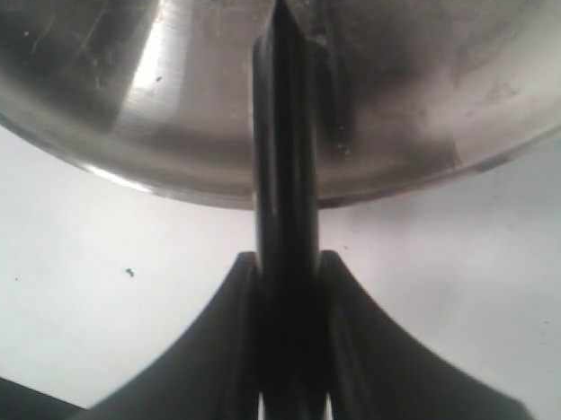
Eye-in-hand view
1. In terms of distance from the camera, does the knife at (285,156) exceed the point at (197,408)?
yes
